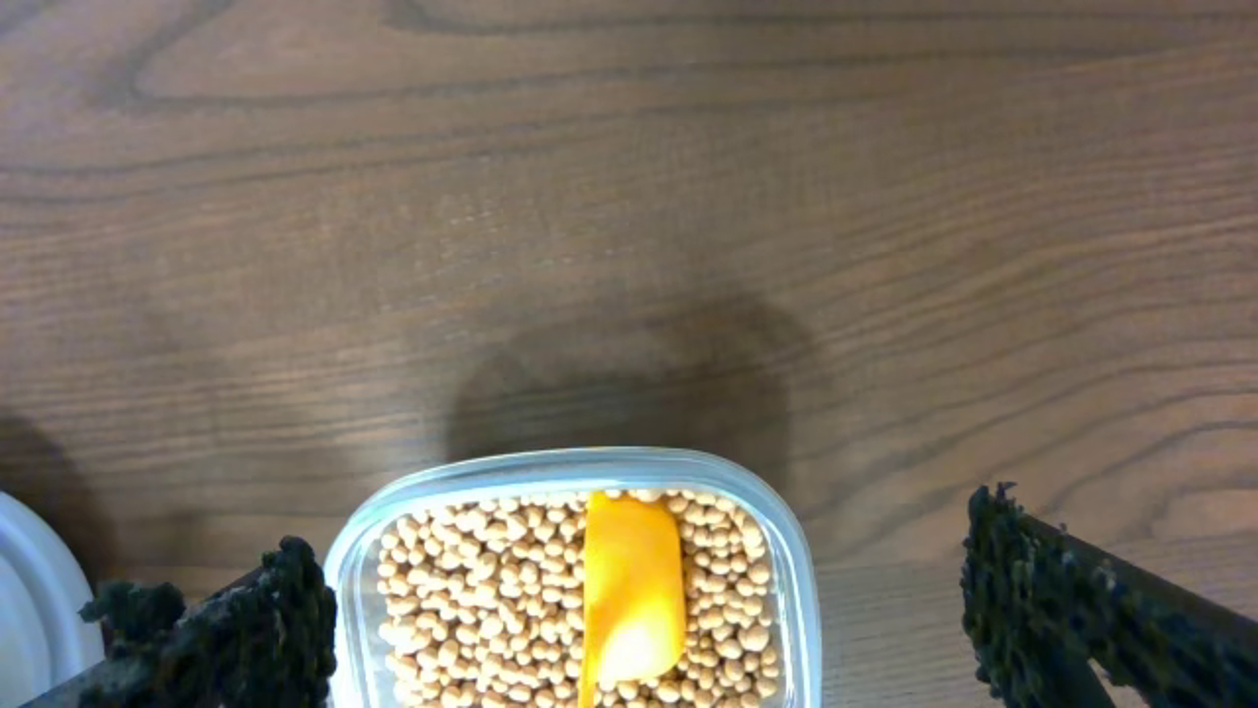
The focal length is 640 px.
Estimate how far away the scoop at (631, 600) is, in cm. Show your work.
Actual size ~ 3.3 cm
Opposite edges: (584, 599), (684, 603)
Size in the image = sqrt((684 - 584)**2 + (603 - 599)**2) = 100 px
Distance = focal length * actual size / size in the image = 640 * 3.3 / 100 = 21.1 cm
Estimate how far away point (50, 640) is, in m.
0.27
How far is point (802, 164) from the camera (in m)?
0.26
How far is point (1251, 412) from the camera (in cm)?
26.0
